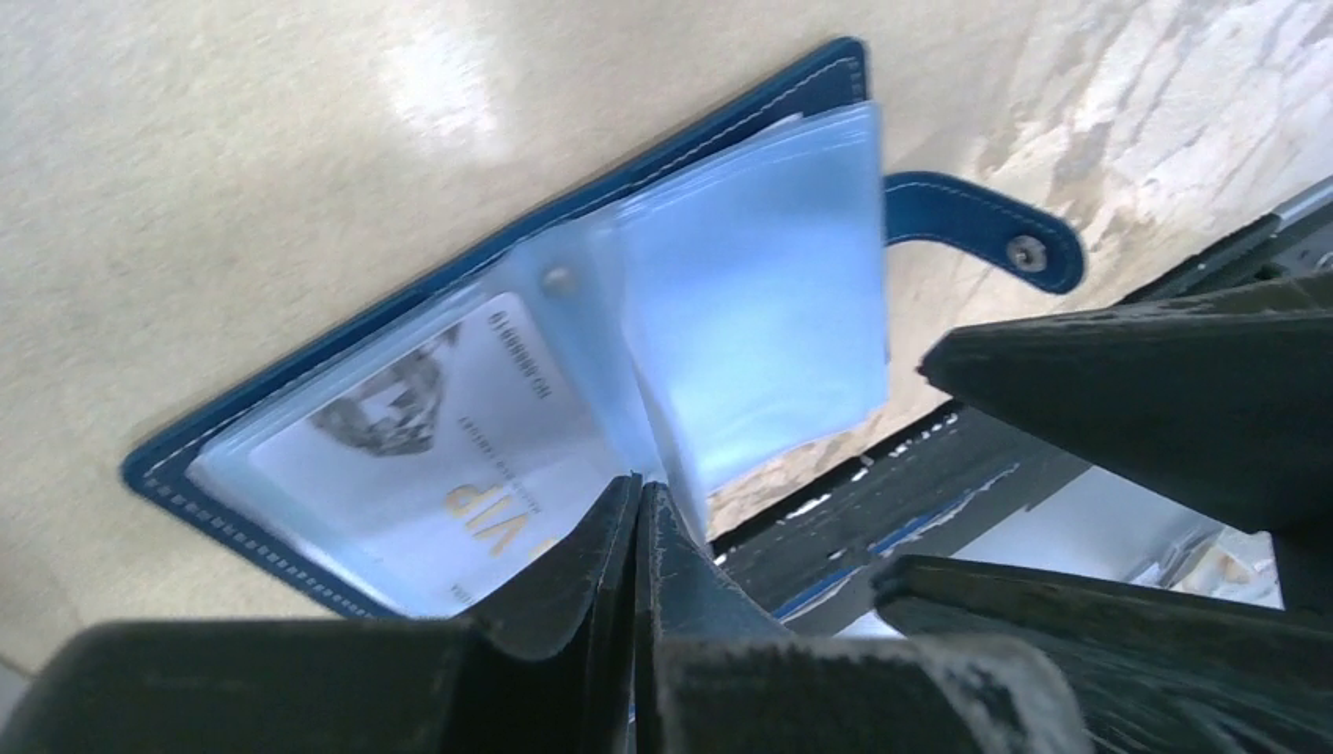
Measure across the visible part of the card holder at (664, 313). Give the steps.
Real size ≈ 17.8 cm
Edge pixels: (278, 576), (953, 179)
Size in the image = √((953 - 278)² + (576 - 179)²) = 783 px
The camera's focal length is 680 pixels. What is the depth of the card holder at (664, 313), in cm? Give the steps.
Depth = focal length × real size / size in the image = 680 × 17.8 / 783 = 15.5 cm
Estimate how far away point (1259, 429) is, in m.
0.109
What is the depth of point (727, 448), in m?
0.185
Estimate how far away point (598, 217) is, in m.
0.129
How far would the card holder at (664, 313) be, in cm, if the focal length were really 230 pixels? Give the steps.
Depth = focal length × real size / size in the image = 230 × 17.8 / 783 = 5.2 cm
